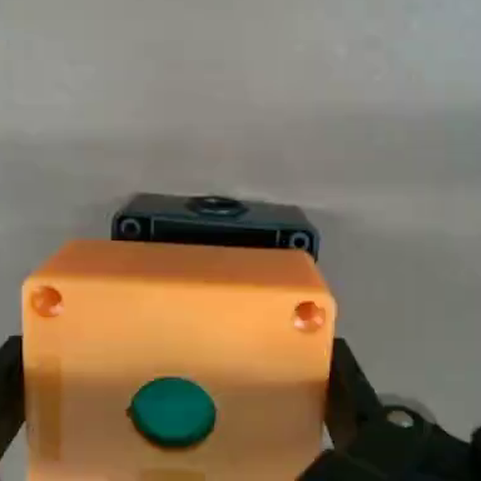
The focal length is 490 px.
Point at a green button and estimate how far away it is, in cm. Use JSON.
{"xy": [172, 407], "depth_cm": 11.7}
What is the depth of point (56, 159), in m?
0.19
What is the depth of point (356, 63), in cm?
18.0
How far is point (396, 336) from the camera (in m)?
0.20
